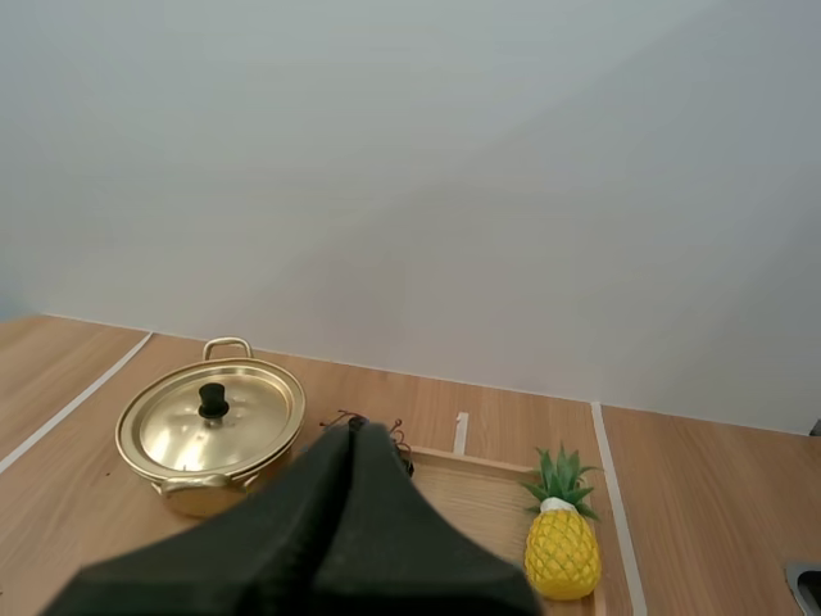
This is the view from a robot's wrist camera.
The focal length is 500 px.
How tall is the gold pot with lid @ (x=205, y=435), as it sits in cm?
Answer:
10.0 cm
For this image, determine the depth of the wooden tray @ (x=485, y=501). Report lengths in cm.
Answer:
48.3 cm
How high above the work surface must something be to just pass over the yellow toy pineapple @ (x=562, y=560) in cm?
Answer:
7.3 cm
